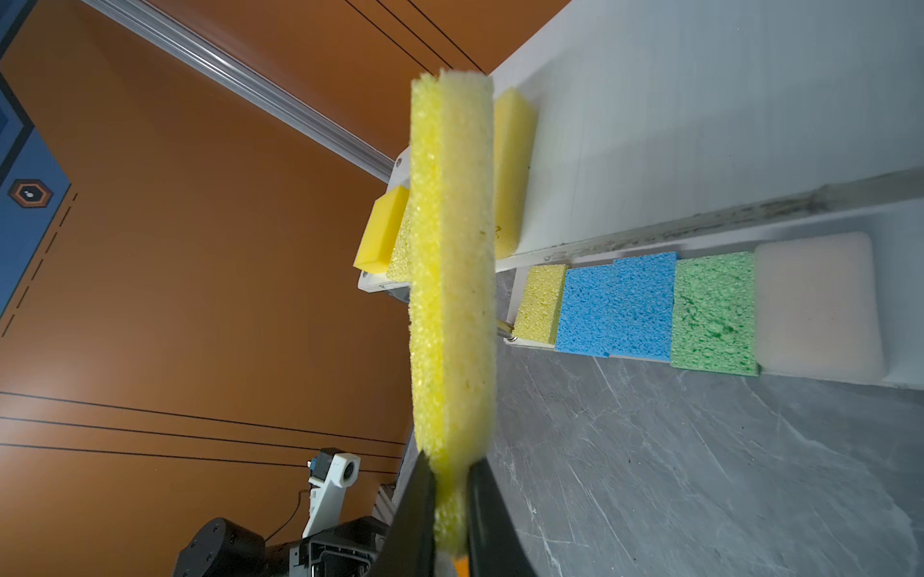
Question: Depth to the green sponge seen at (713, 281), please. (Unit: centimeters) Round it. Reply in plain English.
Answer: The range from the camera to the green sponge seen at (713, 281) is 34 cm.

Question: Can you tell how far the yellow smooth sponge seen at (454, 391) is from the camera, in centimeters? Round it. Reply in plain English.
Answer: The distance from the camera to the yellow smooth sponge seen at (454, 391) is 7 cm.

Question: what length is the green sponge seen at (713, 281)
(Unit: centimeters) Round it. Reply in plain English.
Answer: At its longest, the green sponge seen at (713, 281) measures roughly 11 cm.

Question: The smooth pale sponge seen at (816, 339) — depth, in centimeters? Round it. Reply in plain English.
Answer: Relative to the camera, the smooth pale sponge seen at (816, 339) sits at a depth of 27 cm.

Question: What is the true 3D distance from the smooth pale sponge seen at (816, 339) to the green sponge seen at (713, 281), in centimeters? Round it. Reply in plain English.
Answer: As the crow flies, the smooth pale sponge seen at (816, 339) to the green sponge seen at (713, 281) is 9 cm.

